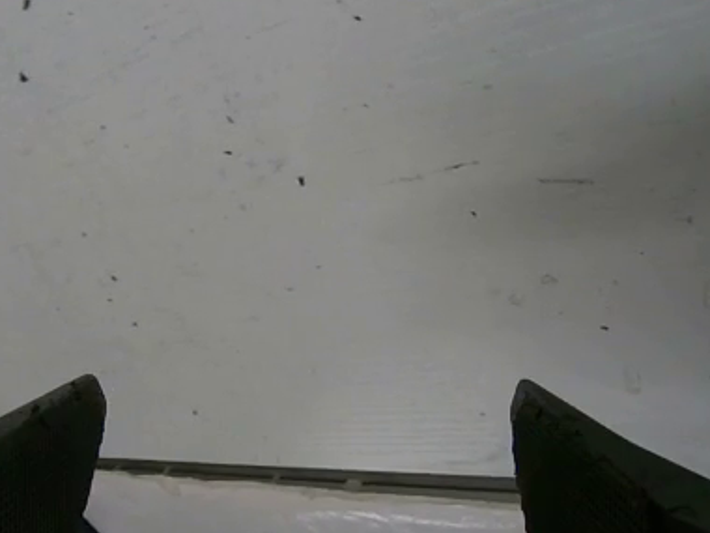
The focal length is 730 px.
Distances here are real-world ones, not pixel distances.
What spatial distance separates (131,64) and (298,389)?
0.167 meters

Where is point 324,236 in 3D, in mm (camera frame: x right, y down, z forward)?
(-12, -11, 289)

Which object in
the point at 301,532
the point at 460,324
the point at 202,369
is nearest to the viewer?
the point at 460,324

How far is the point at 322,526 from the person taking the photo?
1.380 feet

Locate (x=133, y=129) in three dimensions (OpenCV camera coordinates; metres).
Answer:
(-0.089, -0.055, 0.296)

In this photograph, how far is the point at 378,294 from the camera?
0.296 metres

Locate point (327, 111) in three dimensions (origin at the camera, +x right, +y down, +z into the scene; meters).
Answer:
(-0.009, -0.053, 0.254)

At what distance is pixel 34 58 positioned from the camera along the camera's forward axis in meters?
0.295

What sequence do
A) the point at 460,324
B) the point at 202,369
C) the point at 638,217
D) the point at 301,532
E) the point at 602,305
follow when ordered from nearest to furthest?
the point at 638,217 → the point at 602,305 → the point at 460,324 → the point at 202,369 → the point at 301,532

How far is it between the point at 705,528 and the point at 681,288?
0.180 meters

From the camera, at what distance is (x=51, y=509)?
0.386ft

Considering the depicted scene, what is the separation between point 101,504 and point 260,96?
394 millimetres

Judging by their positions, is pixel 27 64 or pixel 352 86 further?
pixel 27 64

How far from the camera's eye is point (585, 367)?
10.83 inches

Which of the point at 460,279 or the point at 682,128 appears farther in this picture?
the point at 460,279

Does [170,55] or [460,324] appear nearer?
[170,55]

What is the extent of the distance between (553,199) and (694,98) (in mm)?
51

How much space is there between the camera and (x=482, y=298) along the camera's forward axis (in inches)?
10.84

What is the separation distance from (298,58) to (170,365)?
8.05 inches

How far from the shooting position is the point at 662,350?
10.10 inches

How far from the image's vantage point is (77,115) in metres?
0.304

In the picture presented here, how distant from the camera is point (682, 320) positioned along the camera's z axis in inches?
9.68

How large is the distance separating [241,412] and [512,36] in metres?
0.251
